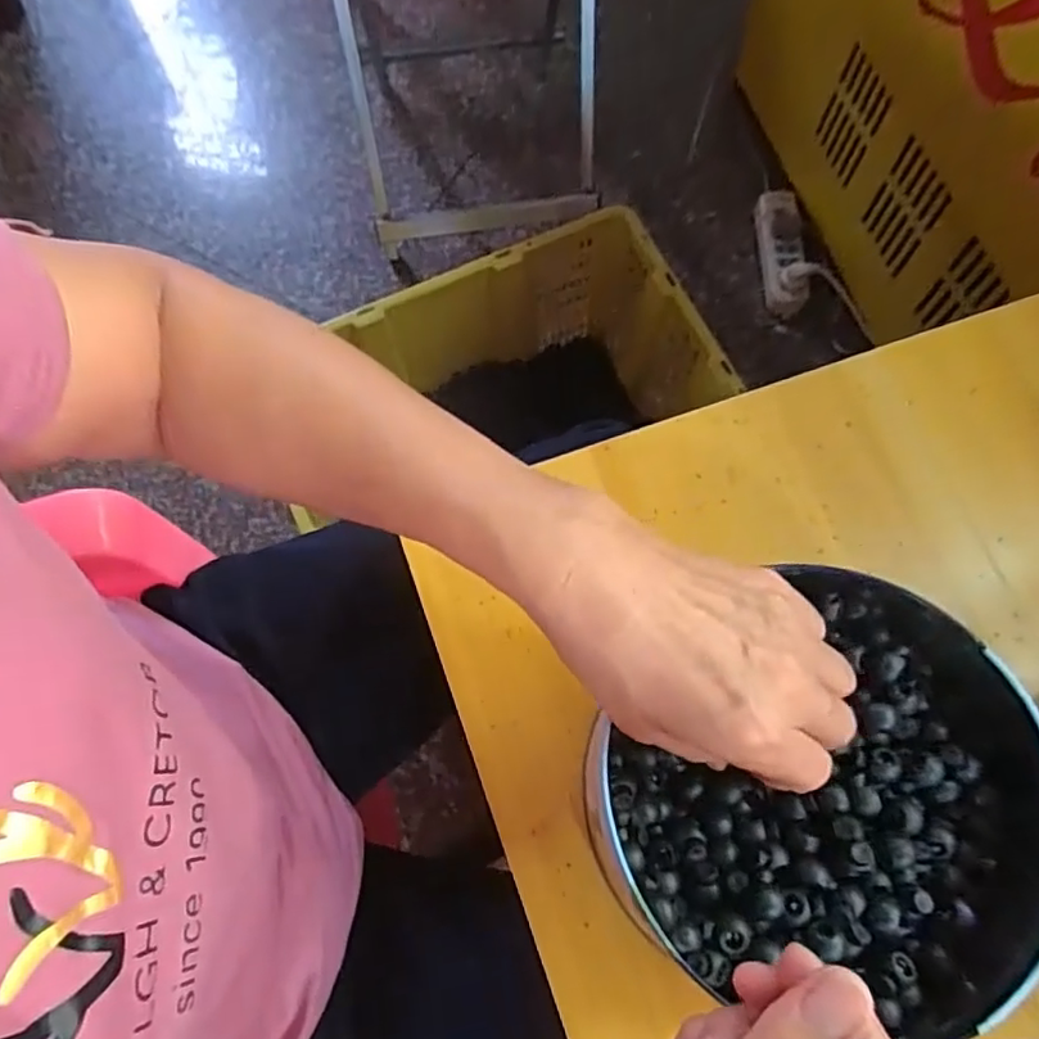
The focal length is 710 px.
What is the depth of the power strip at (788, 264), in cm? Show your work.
Edge pixels: (773, 190), (792, 319)
Physical size ≈ 19.1 cm
Apparent size = sqrt((792 - 773)^2 + (319 - 190)^2) = 130 px
Depth = focal length * physical size / apparent size = 710 * 19.1 / 130 = 104.3 cm
